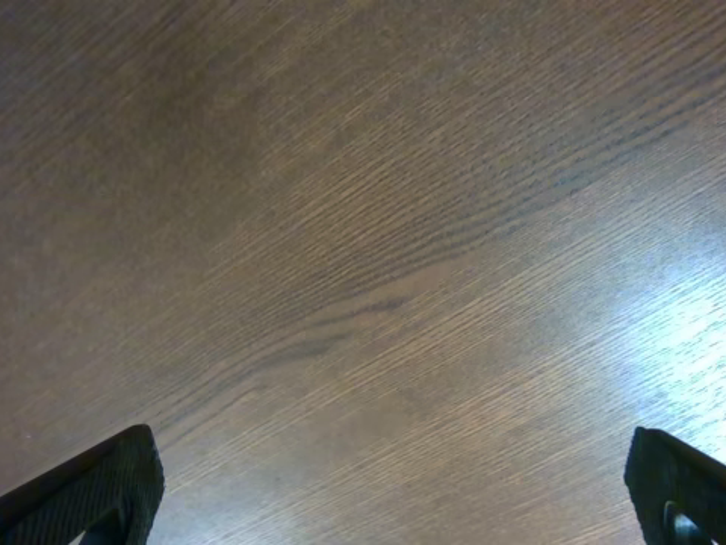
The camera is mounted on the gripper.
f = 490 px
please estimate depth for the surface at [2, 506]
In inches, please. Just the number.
2.6
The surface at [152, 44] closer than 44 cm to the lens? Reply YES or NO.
YES
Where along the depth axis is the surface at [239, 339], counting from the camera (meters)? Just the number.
0.288
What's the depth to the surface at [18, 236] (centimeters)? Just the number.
29.3
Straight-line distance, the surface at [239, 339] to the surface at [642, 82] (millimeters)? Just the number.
251
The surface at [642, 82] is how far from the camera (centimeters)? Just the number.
22.6
